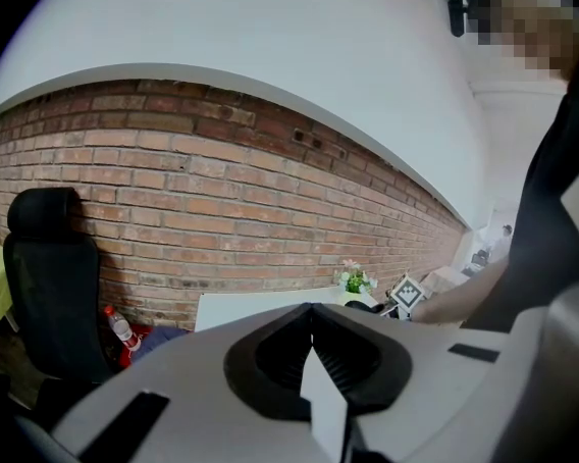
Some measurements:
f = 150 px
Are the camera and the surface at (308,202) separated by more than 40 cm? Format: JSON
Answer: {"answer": true}
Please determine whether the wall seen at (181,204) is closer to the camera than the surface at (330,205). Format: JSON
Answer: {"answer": true}
